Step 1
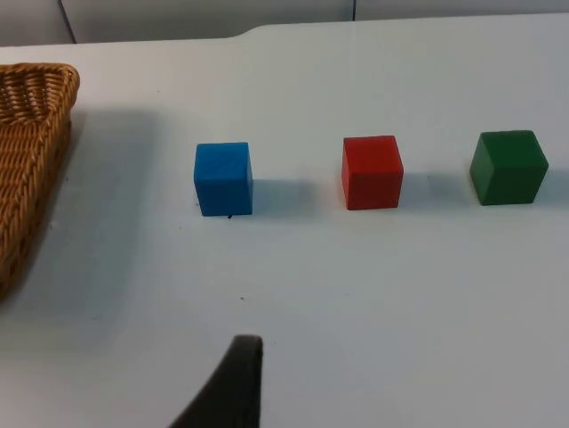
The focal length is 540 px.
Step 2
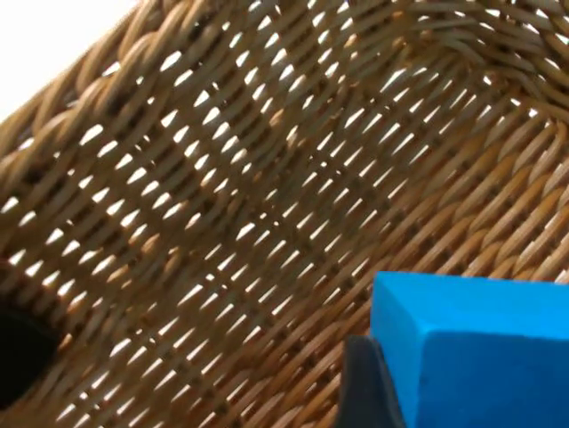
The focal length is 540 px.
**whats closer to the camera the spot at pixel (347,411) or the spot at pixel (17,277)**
spot at pixel (347,411)

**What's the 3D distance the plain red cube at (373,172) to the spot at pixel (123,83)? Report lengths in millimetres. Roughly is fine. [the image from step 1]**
362

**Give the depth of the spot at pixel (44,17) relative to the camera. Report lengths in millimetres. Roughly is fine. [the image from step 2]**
383

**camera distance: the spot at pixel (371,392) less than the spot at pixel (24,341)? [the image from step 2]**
yes

